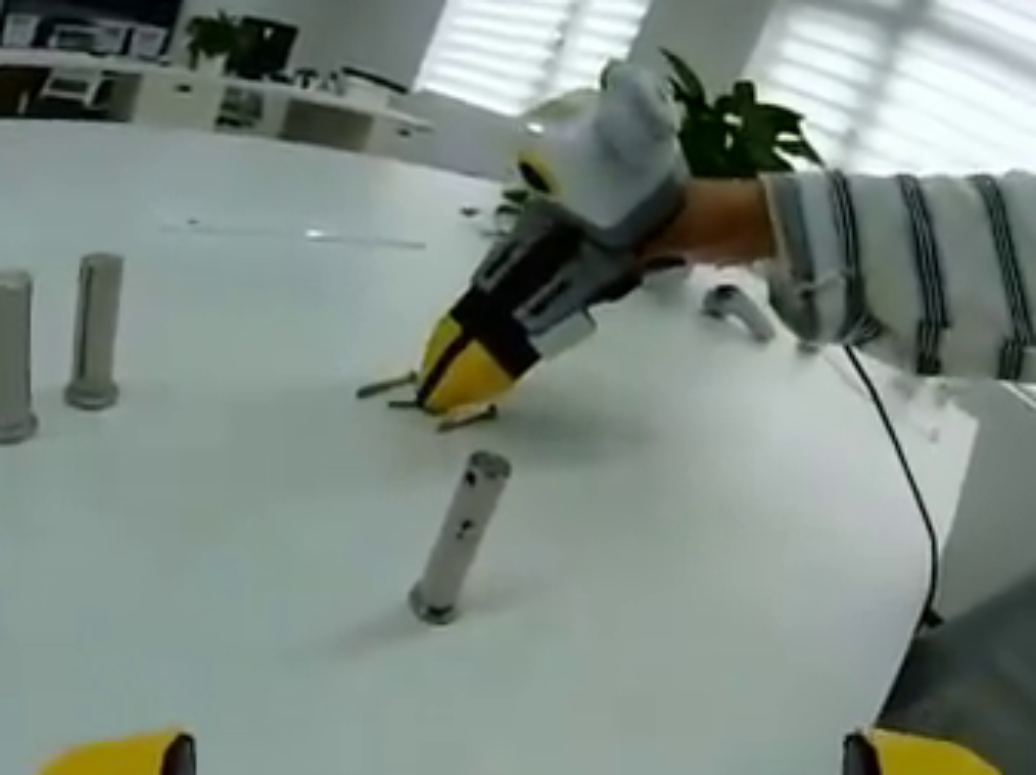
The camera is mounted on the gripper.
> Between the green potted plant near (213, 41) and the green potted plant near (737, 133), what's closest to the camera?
green potted plant near (737, 133)
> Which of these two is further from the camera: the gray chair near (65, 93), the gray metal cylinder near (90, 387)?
gray chair
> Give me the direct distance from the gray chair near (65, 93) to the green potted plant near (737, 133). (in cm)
446.5
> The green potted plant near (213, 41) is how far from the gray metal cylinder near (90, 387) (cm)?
341.5
